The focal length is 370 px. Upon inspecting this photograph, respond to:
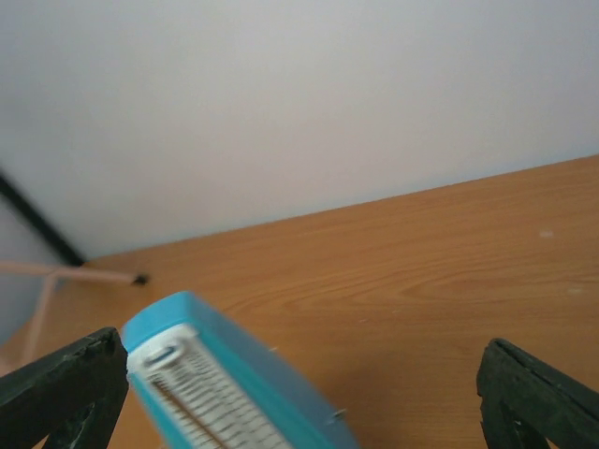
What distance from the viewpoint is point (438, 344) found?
1.062 feet

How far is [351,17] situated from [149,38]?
277 mm

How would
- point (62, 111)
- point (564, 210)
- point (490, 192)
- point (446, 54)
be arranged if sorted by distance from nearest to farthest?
point (564, 210) → point (446, 54) → point (490, 192) → point (62, 111)

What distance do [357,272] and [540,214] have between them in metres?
0.211

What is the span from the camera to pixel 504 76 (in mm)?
416

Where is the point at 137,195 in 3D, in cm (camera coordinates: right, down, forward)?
(-30.7, -5.1, 69.1)

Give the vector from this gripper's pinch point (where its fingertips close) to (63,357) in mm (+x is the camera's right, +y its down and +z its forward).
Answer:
(-49, -5, -22)

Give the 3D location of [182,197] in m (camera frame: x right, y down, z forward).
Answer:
(-0.210, -0.045, 0.661)

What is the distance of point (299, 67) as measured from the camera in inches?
18.48

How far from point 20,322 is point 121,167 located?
437 mm

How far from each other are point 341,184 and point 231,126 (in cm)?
18.6

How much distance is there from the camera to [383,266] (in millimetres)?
432

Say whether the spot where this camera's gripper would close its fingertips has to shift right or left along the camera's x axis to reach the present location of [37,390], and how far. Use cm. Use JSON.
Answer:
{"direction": "left", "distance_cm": 4.7}

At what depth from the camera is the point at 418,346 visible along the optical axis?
0.330m

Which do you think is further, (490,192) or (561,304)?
(490,192)

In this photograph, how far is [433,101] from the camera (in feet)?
1.486

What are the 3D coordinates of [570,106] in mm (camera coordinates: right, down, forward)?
(312, -134, 417)

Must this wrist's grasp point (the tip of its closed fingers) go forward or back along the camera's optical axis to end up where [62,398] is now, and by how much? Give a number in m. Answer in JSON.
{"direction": "back", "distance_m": 0.030}

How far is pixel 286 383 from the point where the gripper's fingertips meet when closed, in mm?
143

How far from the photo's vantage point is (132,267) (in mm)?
716

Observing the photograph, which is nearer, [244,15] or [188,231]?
[244,15]

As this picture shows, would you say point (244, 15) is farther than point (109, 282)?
No

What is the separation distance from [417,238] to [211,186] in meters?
0.357

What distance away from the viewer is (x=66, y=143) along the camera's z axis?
657mm

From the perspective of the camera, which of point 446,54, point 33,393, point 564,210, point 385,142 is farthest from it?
point 385,142

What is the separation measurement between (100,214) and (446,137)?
0.672 m

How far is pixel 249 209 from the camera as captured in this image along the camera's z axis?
637 millimetres
